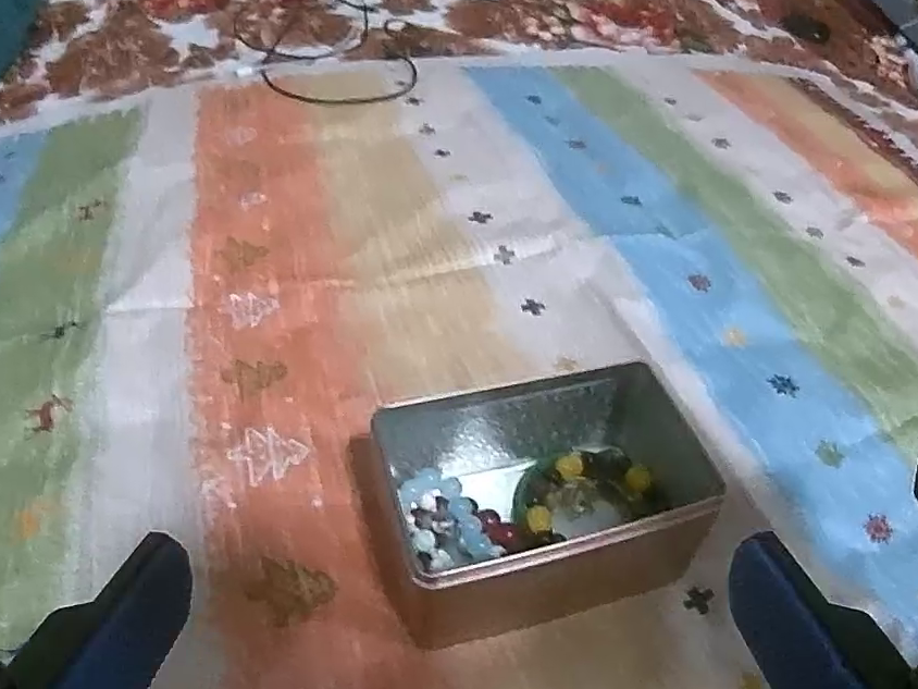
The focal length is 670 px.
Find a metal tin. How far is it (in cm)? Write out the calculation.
Location: (486, 435)
Opposite edges: (516, 384), (572, 611)
Span in the image = √((572 - 516)² + (611 - 384)²) = 234 px
Physical span ≈ 11.0 cm
Distance from the camera = focal length · physical span / span in the image = 670 · 11.0 / 234 = 31.5 cm
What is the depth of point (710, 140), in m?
0.68
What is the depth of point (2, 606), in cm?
25.7
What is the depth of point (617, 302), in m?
0.46
